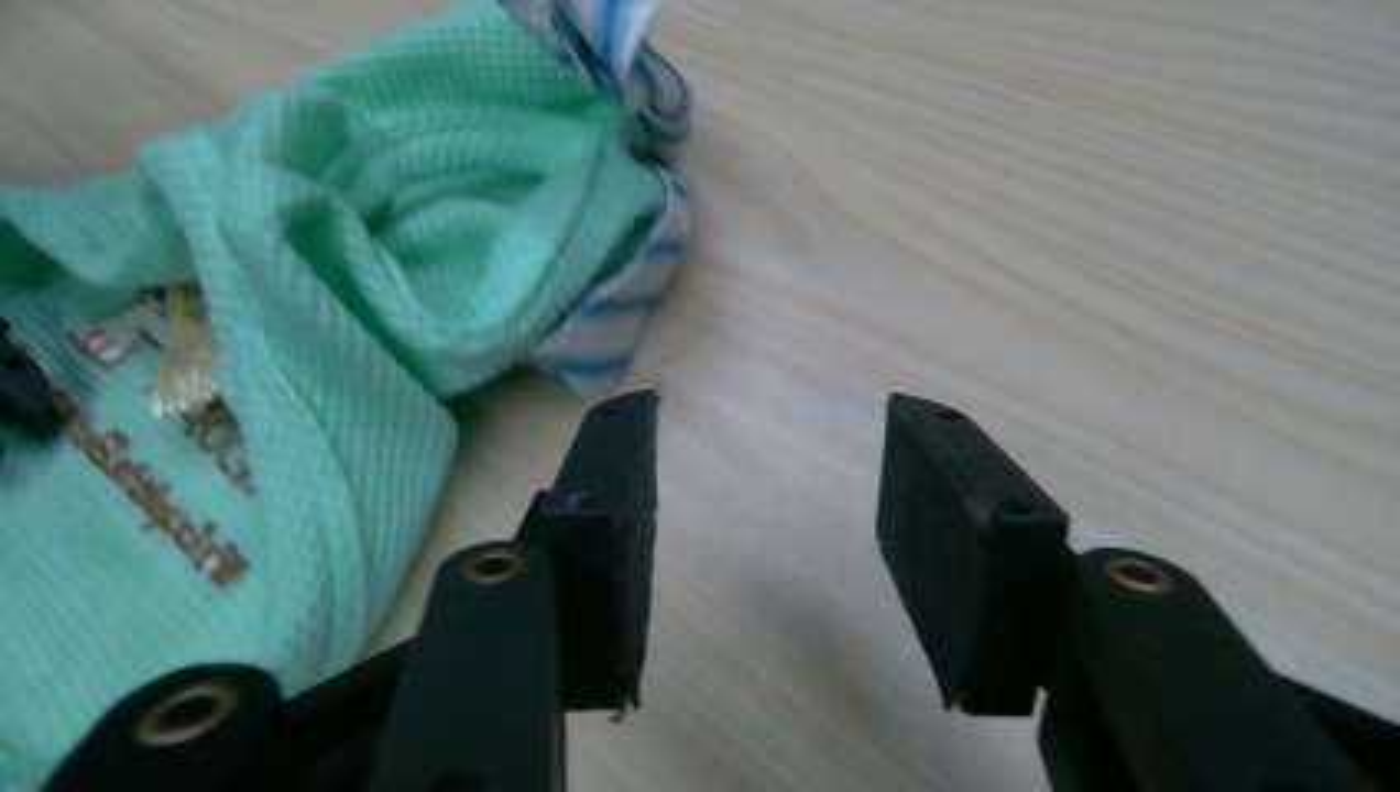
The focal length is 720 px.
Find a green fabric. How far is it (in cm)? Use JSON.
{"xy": [394, 212], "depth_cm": 15.9}
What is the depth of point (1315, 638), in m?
0.125
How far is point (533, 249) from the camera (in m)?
0.144
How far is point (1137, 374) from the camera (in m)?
0.153
